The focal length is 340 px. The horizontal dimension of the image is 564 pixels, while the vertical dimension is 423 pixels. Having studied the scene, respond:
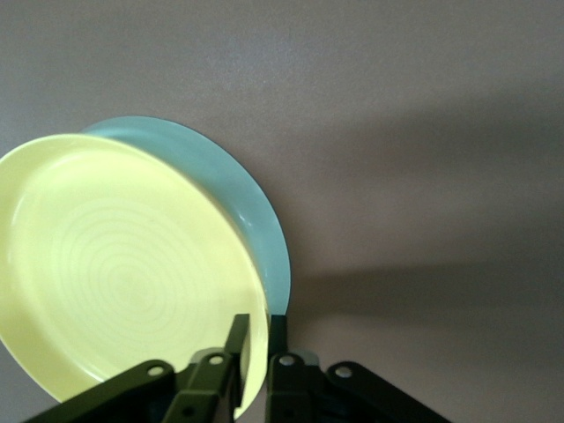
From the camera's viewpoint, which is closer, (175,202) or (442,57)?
(442,57)

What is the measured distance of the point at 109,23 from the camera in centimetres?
18.3

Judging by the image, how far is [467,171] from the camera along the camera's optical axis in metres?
0.161

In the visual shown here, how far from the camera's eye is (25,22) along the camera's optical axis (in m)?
0.195

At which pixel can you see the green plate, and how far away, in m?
(241, 207), 0.183 m

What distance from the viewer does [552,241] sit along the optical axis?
160 mm

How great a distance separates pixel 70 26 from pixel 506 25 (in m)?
0.219

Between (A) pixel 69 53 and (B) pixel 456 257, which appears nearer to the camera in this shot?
(B) pixel 456 257

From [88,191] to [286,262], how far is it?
0.379 ft

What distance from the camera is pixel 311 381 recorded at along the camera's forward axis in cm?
11.0

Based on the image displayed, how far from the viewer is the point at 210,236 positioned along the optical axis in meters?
0.175

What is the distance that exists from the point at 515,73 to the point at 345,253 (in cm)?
11.3

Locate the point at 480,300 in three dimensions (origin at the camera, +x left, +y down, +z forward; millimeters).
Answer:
(-101, 46, 175)

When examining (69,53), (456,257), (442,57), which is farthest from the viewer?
(69,53)

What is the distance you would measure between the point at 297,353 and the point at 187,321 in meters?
0.093

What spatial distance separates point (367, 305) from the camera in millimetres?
190

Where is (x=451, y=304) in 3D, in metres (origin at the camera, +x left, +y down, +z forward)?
(-0.088, 0.048, 0.179)

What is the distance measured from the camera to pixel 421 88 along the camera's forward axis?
156mm
